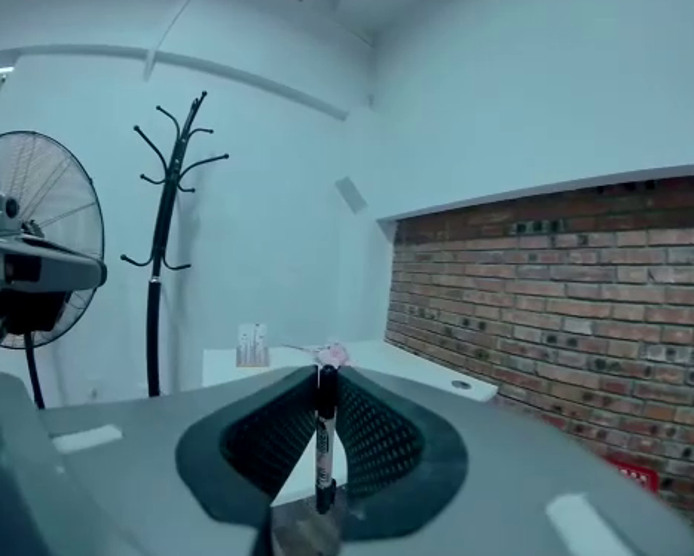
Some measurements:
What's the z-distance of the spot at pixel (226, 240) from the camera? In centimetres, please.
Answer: 95.4 cm
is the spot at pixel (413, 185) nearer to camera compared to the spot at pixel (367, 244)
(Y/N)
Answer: Y
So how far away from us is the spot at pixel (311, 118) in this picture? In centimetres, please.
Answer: 110.6 cm
